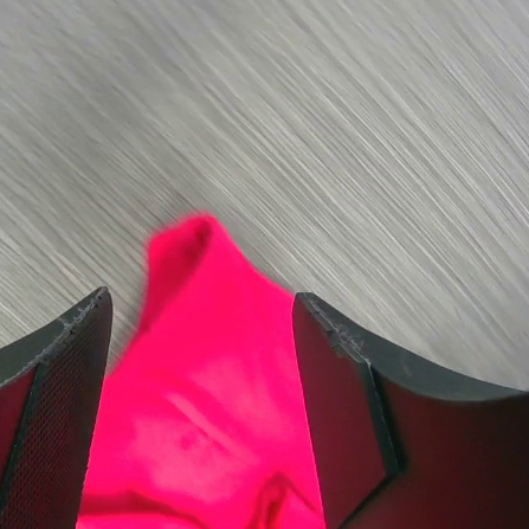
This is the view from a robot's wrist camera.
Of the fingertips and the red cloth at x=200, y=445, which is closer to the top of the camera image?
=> the fingertips
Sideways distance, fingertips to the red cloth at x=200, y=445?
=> 0.2 inches left
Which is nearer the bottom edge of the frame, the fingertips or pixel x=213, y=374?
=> pixel x=213, y=374
